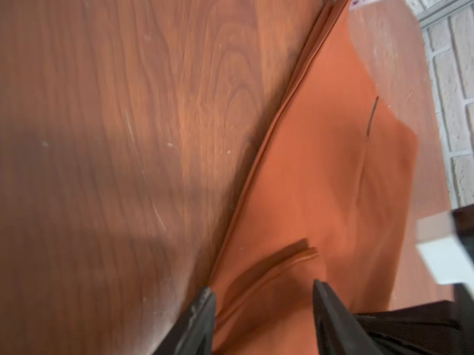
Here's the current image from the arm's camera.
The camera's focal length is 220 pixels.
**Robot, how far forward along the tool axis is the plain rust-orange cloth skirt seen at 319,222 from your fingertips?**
Still 72 mm.

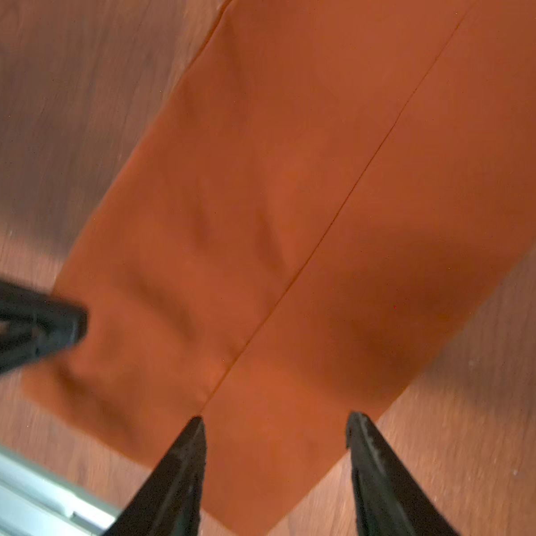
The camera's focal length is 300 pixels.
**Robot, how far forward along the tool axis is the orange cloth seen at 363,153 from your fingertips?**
Still 130 mm.

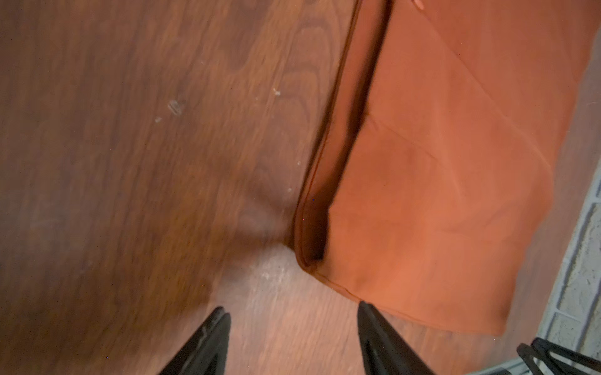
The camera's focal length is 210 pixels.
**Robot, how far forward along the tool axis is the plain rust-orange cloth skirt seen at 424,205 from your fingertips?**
Still 73 mm.

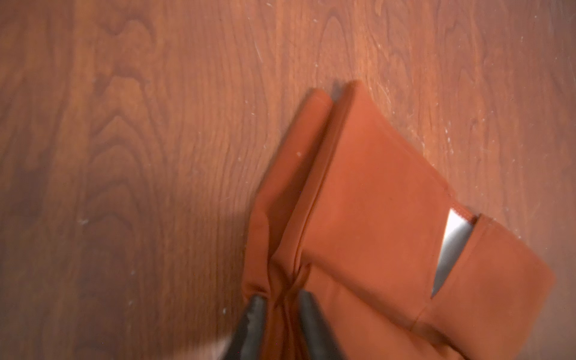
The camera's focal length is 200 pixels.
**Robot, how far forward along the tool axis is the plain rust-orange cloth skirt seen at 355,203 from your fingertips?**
Still 52 mm.

